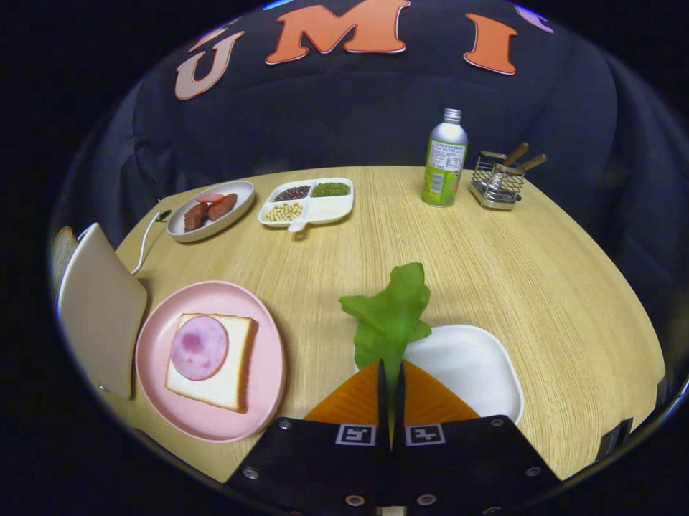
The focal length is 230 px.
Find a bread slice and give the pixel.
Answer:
(60, 247)

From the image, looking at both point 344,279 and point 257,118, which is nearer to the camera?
point 344,279

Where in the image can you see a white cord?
(141, 254)

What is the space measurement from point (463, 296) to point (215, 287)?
28.4 cm

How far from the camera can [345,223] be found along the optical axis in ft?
1.197

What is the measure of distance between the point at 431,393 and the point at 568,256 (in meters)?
0.365

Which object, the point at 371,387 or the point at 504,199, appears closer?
the point at 371,387

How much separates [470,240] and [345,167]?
400mm

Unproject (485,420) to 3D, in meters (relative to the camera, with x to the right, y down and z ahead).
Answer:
(0.048, 0.070, 0.054)

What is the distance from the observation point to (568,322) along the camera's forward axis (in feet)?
0.570

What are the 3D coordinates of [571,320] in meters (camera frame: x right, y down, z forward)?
(0.268, 0.087, 0.174)

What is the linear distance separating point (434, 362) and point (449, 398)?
10.2 cm

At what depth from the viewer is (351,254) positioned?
0.308 meters

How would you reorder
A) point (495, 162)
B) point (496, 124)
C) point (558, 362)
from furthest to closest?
point (496, 124)
point (495, 162)
point (558, 362)

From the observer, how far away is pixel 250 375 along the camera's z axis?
183 mm

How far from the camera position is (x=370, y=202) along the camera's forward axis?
41.3cm

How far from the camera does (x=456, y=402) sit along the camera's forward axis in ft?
0.259

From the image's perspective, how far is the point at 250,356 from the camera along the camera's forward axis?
0.648 feet

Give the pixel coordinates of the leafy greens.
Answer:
(390, 315)

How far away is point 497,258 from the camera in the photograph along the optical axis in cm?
27.3
